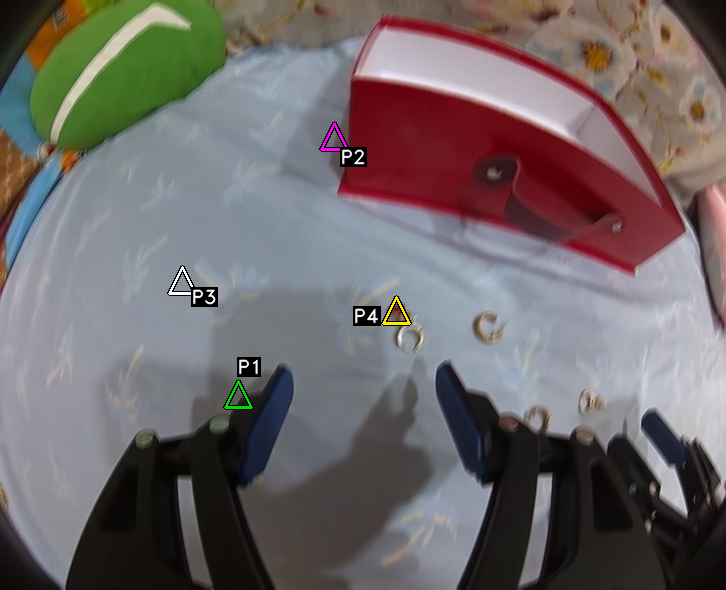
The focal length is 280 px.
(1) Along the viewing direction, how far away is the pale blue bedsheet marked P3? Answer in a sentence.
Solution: Looking through the camera, the pale blue bedsheet marked P3 is about 15.0 centimetres away.
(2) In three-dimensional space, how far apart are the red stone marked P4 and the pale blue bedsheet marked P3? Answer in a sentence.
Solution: Measured point to point, the red stone marked P4 and the pale blue bedsheet marked P3 are 13.4 centimetres apart.
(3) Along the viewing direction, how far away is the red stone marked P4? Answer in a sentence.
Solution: The red stone marked P4 sits 15.5 centimetres from the camera.
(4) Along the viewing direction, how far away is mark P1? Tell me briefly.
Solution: Measured from the camera, mark P1 is 12.6 centimetres away.
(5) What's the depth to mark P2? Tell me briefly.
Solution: Mark P2 sits 22.6 centimetres from the camera.
